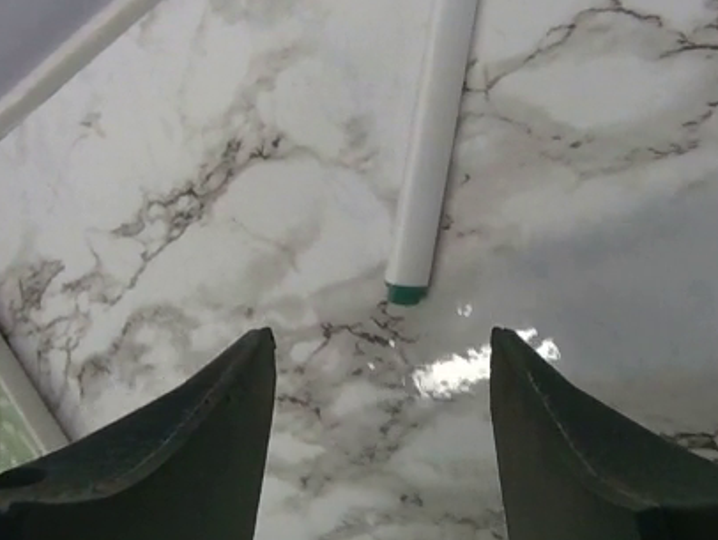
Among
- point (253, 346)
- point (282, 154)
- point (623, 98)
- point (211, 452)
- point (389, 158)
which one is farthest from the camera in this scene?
point (282, 154)

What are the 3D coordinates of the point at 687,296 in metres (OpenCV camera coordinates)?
(0.081, 0.007, 0.166)

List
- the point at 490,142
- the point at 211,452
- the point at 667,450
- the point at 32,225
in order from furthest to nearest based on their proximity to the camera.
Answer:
the point at 32,225
the point at 490,142
the point at 211,452
the point at 667,450

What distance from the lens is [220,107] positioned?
0.842ft

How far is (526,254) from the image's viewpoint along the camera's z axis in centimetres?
19.0

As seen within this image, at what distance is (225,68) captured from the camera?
25.3 centimetres

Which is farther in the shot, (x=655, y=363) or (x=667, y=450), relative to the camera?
(x=655, y=363)

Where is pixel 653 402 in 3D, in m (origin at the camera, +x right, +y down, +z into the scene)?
(0.075, 0.034, 0.173)

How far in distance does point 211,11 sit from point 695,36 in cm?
17.0

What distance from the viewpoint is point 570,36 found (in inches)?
6.99

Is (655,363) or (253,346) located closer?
(253,346)

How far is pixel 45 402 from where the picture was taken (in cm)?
34.0

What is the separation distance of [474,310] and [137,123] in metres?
0.165

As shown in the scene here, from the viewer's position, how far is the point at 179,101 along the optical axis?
26.9 centimetres

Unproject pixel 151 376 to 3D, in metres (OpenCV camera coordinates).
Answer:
(-0.085, 0.043, 0.292)

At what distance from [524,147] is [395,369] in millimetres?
79

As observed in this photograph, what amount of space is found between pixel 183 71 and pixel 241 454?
187mm

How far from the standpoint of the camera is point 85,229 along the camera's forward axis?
0.311m

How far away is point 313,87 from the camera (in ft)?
0.754

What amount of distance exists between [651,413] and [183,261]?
18.0 cm

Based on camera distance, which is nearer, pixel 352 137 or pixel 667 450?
pixel 667 450

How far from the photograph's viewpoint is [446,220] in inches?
8.06

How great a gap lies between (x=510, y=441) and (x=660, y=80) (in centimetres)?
10.1
